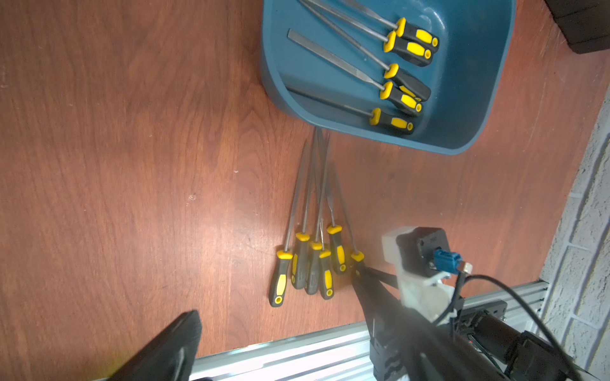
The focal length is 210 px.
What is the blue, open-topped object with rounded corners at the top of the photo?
It is a storage container.

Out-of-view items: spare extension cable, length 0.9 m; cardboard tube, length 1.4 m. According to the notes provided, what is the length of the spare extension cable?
The spare extension cable is 0.9 m long.

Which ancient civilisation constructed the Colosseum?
The Colosseum was constructed by the ancient Romans.

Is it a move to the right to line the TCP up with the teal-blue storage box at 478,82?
yes

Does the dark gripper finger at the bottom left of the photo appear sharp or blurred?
The dark gripper finger at the bottom left appears blurred.

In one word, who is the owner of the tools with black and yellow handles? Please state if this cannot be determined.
Indeterminable

